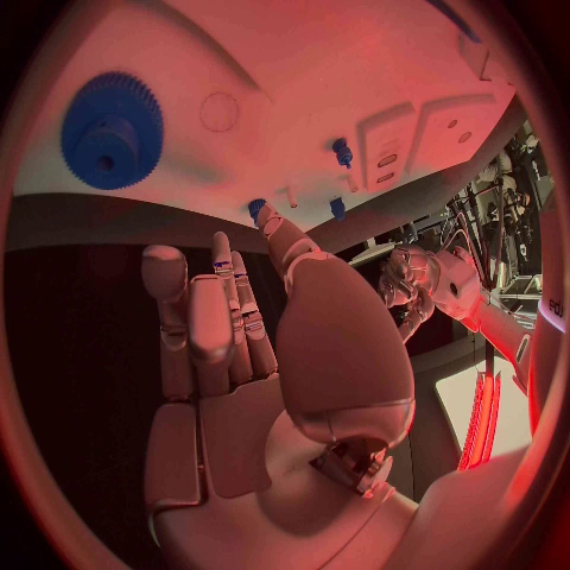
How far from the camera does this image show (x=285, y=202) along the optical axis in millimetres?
189

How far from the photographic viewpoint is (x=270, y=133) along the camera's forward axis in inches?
3.68

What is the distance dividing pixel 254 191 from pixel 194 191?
0.197 ft

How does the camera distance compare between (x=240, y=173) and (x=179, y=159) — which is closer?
(x=179, y=159)

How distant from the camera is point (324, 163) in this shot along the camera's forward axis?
137 millimetres

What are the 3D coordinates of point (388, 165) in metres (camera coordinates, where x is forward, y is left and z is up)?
(0.139, -0.124, 0.110)

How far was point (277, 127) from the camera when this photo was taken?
0.090 meters

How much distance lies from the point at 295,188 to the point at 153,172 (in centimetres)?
13.8

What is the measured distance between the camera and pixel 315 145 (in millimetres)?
113

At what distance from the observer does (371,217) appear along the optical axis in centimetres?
34.1

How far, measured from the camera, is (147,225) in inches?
5.26

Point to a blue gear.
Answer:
(109,127)

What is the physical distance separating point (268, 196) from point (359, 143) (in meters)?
0.104

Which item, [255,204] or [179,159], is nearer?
[179,159]

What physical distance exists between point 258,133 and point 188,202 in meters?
0.084

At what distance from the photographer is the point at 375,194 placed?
22.3 cm

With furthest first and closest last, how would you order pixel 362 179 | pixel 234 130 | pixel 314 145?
1. pixel 362 179
2. pixel 314 145
3. pixel 234 130

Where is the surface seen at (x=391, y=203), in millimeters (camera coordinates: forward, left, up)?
(276, -236, 139)
